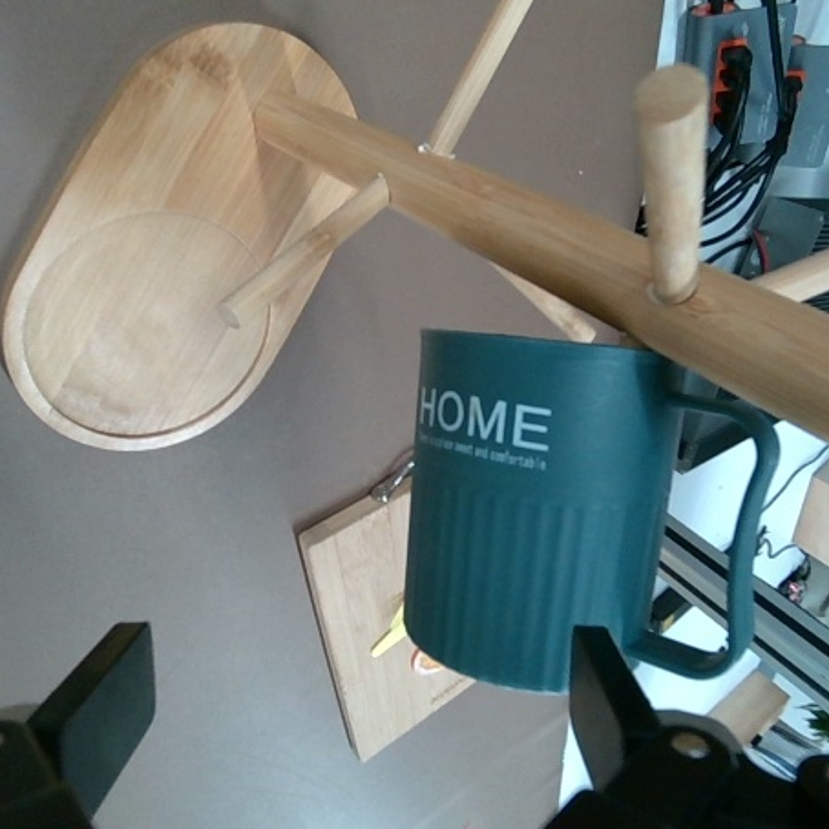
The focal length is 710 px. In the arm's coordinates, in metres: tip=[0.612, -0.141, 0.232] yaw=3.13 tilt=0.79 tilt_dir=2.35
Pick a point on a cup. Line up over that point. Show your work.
Cup: pixel (537, 501)
Going straight down, the gripper lands at: (79, 302)
Error right in the image ≈ 0.059 m
Error up in the image ≈ 0.016 m (measured in the arm's xy plane; from this camera angle, the point appears below the landing spot)
Image right, in the arm's axes = (cos(yaw), sin(yaw)) = (cos(3.13), sin(3.13)) = (-1.000, 0.012)
Image up, in the arm's axes = (-sin(yaw), cos(yaw)) = (-0.012, -1.000)
Move = error right · image right + error up · image up = 0.059 · (-1.000, 0.012) + 0.016 · (-0.012, -1.000) = (-0.059, -0.015) m
New position = tip + move = (0.612, -0.141) + (-0.059, -0.015) = (0.553, -0.156) m
Length of the move = √((-0.059)² + (-0.015)²) = 0.061 m
Lined up to begin with (within 0.02 m)? 0.061 ≥ 0.02, so no
